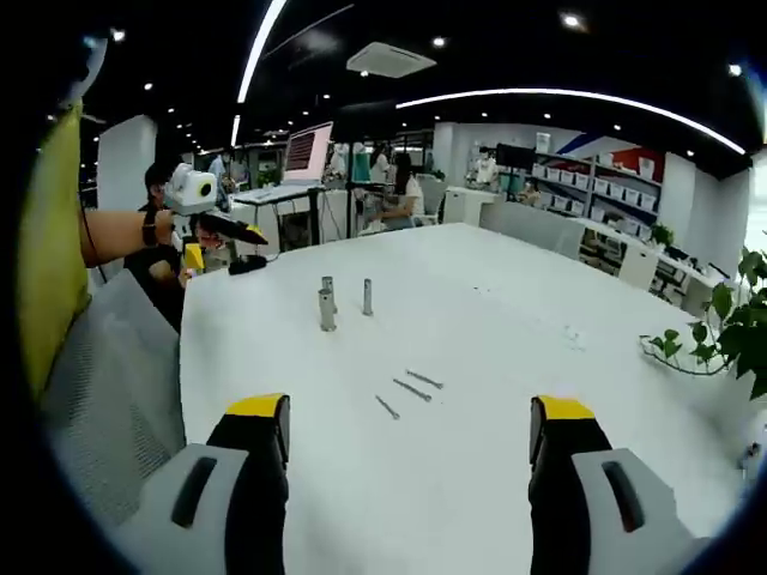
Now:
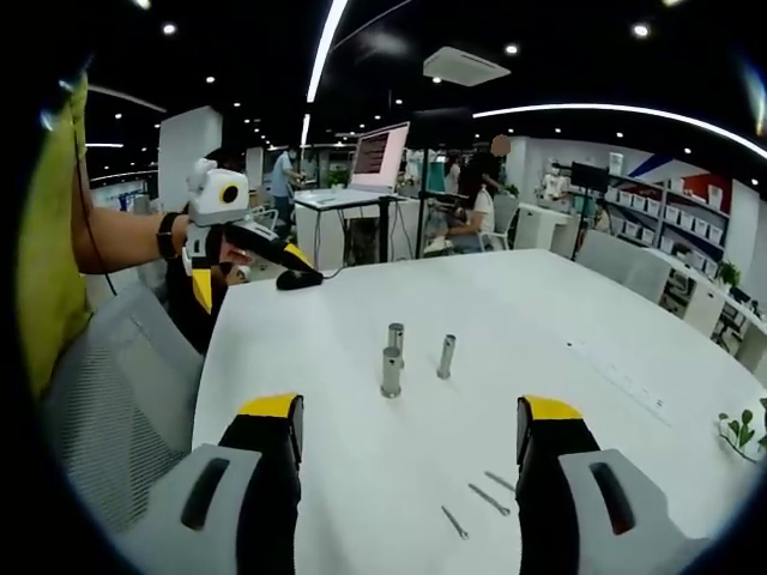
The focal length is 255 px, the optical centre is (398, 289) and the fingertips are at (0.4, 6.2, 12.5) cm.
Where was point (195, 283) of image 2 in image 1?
[190, 255]
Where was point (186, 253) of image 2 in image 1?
[177, 235]
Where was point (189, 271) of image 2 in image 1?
[181, 248]
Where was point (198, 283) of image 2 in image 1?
[193, 254]
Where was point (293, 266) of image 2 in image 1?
[255, 241]
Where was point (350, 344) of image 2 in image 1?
[297, 309]
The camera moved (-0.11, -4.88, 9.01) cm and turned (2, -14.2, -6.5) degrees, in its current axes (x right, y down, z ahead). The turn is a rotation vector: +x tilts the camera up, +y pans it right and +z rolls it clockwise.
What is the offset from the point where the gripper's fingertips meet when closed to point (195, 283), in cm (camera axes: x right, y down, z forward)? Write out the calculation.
Match in image 1: (190, 255)
Lens distortion: too large to triangulate
Estimated depth ≈ 20.0 cm
Right of the camera ≈ -20.9 cm
Down from the camera ≈ -0.7 cm
Offset = (right, down, depth) − fingertips = (-20.9, -0.7, 20.0) − (0.4, 6.2, 12.5) = (-21.3, -6.9, 7.5) cm
Would the fingertips close on that exact spot? no
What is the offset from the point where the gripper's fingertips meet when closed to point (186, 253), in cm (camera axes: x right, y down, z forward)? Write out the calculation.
Match in image 1: (177, 235)
Lens distortion: too large to triangulate
Estimated depth ≈ 19.7 cm
Right of the camera ≈ -22.5 cm
Down from the camera ≈ -3.9 cm
Offset = (right, down, depth) − fingertips = (-22.5, -3.9, 19.7) − (0.4, 6.2, 12.5) = (-22.9, -10.1, 7.2) cm
Would the fingertips close on that exact spot? no
